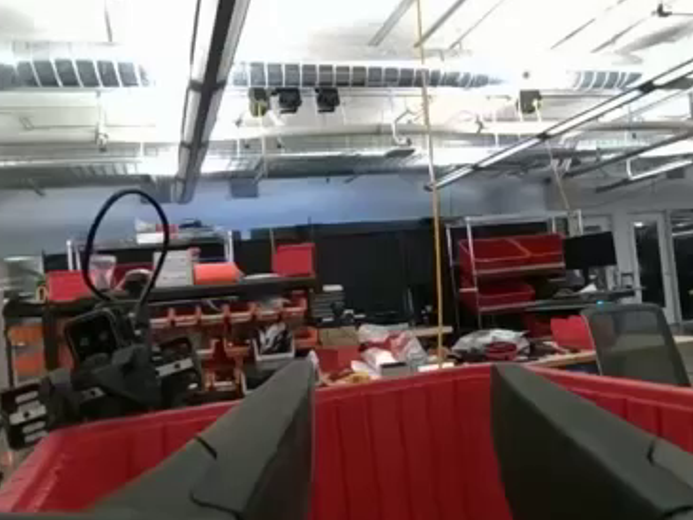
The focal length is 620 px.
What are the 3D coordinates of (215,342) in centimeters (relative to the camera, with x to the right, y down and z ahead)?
(-50.2, 31.7, 234.2)

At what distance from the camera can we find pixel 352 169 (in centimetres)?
562.4

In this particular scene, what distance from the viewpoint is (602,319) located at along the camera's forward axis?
2.60 meters

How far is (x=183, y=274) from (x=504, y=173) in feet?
14.18

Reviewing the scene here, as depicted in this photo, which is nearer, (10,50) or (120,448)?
(120,448)

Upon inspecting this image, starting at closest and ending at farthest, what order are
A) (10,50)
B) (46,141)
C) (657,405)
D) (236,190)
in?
(657,405), (10,50), (46,141), (236,190)

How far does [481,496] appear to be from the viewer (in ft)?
2.03

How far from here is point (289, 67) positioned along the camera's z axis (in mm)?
4110

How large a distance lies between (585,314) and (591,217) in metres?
3.70

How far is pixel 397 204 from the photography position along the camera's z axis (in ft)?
18.55

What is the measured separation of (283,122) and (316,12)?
1.31m

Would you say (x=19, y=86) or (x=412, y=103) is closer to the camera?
(x=19, y=86)

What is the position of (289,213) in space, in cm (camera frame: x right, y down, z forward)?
(-50.2, -40.3, 542.7)

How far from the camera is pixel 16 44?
3.58 meters

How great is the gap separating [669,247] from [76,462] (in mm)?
6531

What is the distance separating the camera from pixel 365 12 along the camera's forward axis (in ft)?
13.01

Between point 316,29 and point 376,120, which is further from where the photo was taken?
point 376,120

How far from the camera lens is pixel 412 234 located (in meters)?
5.30

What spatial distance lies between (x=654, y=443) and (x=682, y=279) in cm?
678.3

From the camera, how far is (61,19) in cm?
367.2

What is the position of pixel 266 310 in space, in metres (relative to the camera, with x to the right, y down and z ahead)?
(-0.308, 0.196, 2.370)

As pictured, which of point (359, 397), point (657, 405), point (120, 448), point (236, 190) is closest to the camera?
point (657, 405)

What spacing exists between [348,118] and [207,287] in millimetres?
3172
